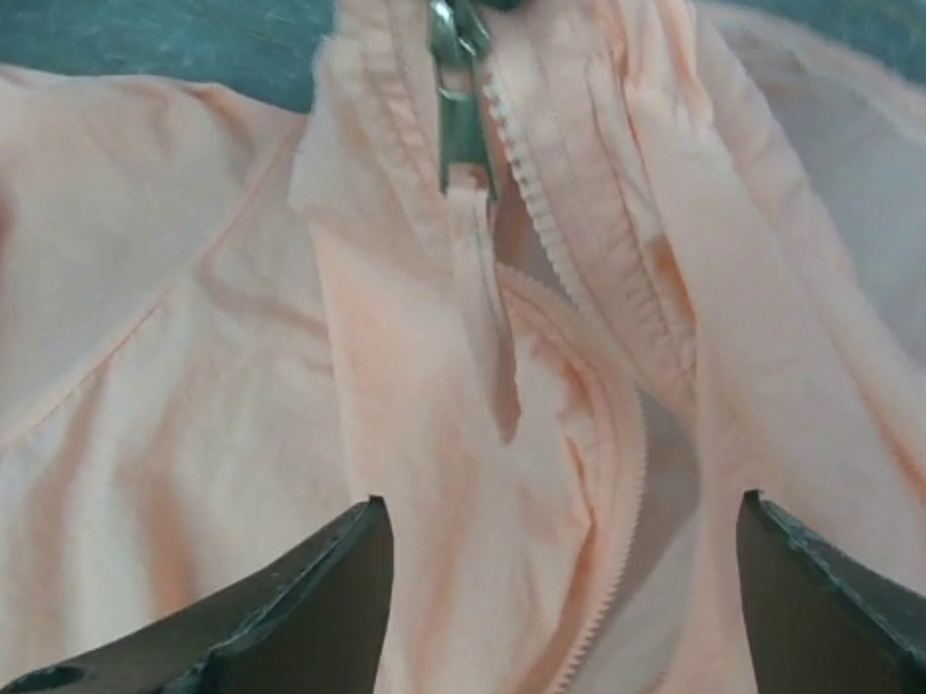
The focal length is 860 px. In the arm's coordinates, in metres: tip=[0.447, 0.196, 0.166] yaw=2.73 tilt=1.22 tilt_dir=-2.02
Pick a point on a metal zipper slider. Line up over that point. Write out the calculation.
Metal zipper slider: pixel (458, 74)
Going straight down, the gripper lands at: (536, 609)
Gap right in the picture ≈ -0.019 m
Gap up in the picture ≈ 0.063 m
Picture right, in the arm's axes = (cos(yaw), sin(yaw)) = (cos(2.73), sin(2.73)) = (-0.916, 0.400)
Picture up, in the arm's axes = (-sin(yaw), cos(yaw)) = (-0.400, -0.916)
Move = gap right · picture right + gap up · picture up = -0.019 · (-0.916, 0.400) + 0.063 · (-0.400, -0.916) = (-0.008, -0.065) m
Goal = tip + move = (0.447, 0.196) + (-0.008, -0.065) = (0.439, 0.131) m
Distance to move = √((-0.008)² + (-0.065)²) = 0.065 m
Lined up before moving (within 0.02 m)? 0.065 ≥ 0.02, so no
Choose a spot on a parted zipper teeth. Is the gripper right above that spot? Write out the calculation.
Parted zipper teeth: pixel (632, 538)
Going straight down, the gripper lands at: (536, 609)
Gap right in the picture ≈ 0.033 m
Gap up in the picture ≈ 0.024 m
Picture right, in the arm's axes = (cos(yaw), sin(yaw)) = (cos(2.73), sin(2.73)) = (-0.916, 0.400)
Picture up, in the arm's axes = (-sin(yaw), cos(yaw)) = (-0.400, -0.916)
Move = gap right · picture right + gap up · picture up = 0.033 · (-0.916, 0.400) + 0.024 · (-0.400, -0.916) = (-0.040, -0.009) m
Goal = tip + move = (0.447, 0.196) + (-0.040, -0.009) = (0.407, 0.187) m
Distance to move = √((-0.040)² + (-0.009)²) = 0.041 m
Lined up (within 0.02 m)? 0.041 ≥ 0.02, so no
